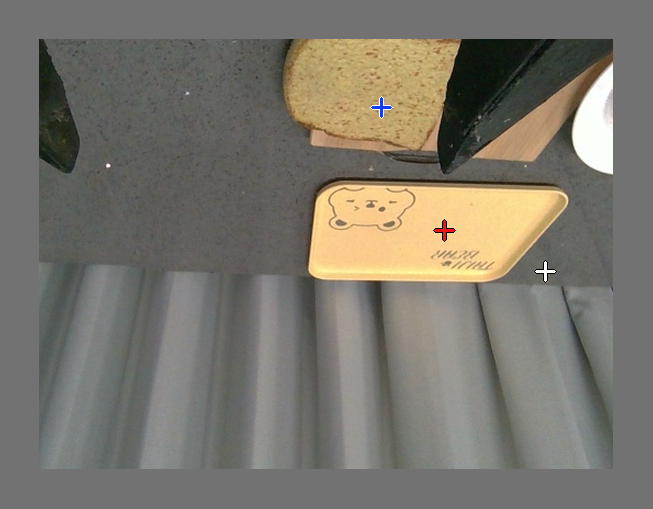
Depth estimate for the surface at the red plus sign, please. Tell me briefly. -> It's 61.6 cm away.
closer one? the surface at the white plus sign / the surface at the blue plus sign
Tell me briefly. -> Closer: the surface at the blue plus sign
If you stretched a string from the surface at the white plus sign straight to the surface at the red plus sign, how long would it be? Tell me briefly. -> Straight line: 23.5 cm.
